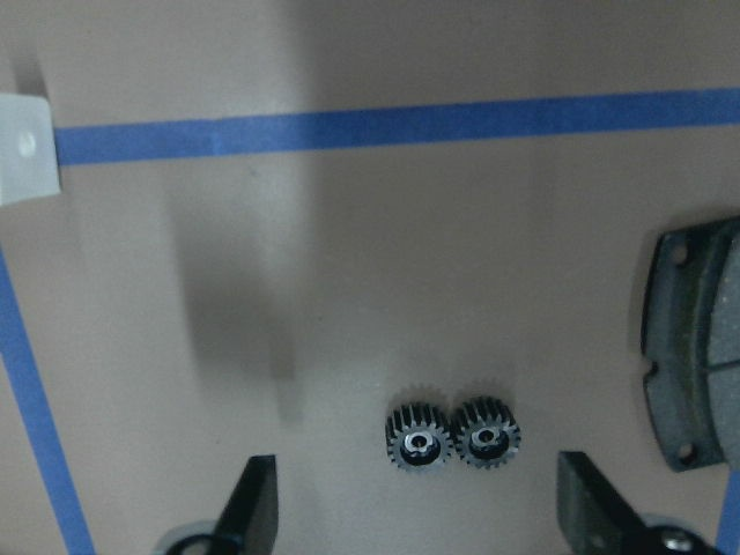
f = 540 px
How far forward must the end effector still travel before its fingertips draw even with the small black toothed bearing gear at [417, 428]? about 1.7 centimeters
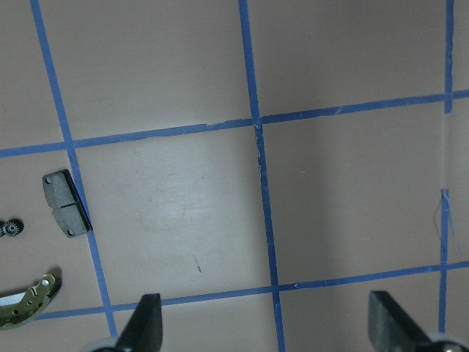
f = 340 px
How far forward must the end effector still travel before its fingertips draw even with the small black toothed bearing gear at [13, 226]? about 28.2 centimeters
